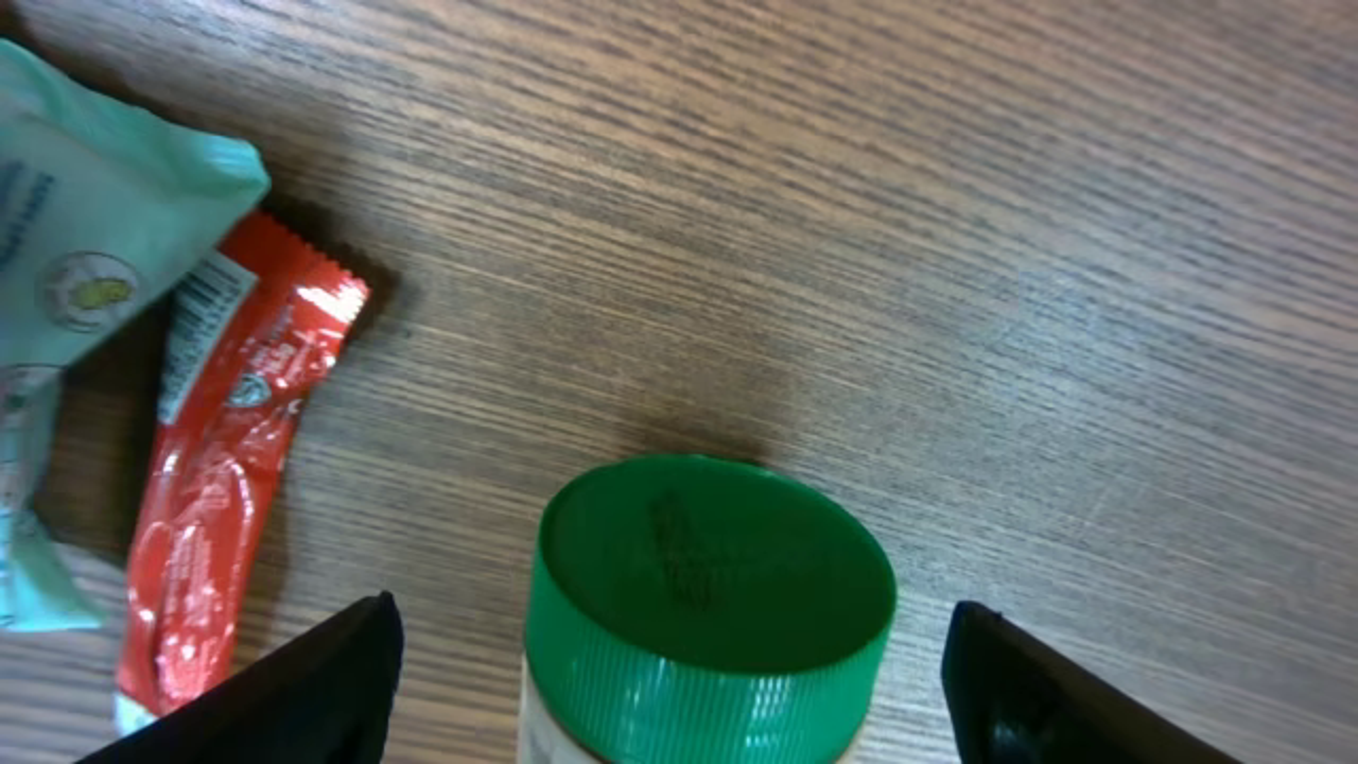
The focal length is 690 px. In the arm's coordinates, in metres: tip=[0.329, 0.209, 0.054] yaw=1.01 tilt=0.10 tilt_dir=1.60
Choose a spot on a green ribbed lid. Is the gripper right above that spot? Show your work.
Green ribbed lid: at (714, 595)
Where the gripper would land: (662, 561)
Error right in the picture ≈ 0.008 m
Error up in the picture ≈ -0.005 m
Picture right, in the arm's axes = (cos(yaw), sin(yaw)) = (cos(1.01), sin(1.01)) = (0.532, 0.847)
Picture up, in the arm's axes = (-sin(yaw), cos(yaw)) = (-0.847, 0.532)
Move = error right × picture right + error up × picture up = 0.008 × (0.532, 0.847) + (-0.005) × (-0.847, 0.532) = (0.008, 0.004) m
Target = tip + move = (0.329, 0.209) + (0.008, 0.004) = (0.337, 0.213) m
Distance to move = √(0.008² + 0.004²) = 0.009 m
Lined up (within 0.02 m)? 0.009 < 0.02, so yes
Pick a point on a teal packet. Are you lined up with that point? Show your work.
Teal packet: at (130, 189)
Where the gripper would land: (662, 561)
Error right in the picture ≈ -0.081 m
Error up in the picture ≈ 0.056 m
Picture right, in the arm's axes = (cos(yaw), sin(yaw)) = (cos(1.01), sin(1.01)) = (0.532, 0.847)
Picture up, in the arm's axes = (-sin(yaw), cos(yaw)) = (-0.847, 0.532)
Move = error right × picture right + error up × picture up = -0.081 × (0.532, 0.847) + 0.056 × (-0.847, 0.532) = (-0.091, -0.039) m
Target = tip + move = (0.329, 0.209) + (-0.091, -0.039) = (0.238, 0.170) m
Distance to move = √((-0.091)² + (-0.039)²) = 0.099 m
Lined up (within 0.02 m)? 0.099 ≥ 0.02, so no
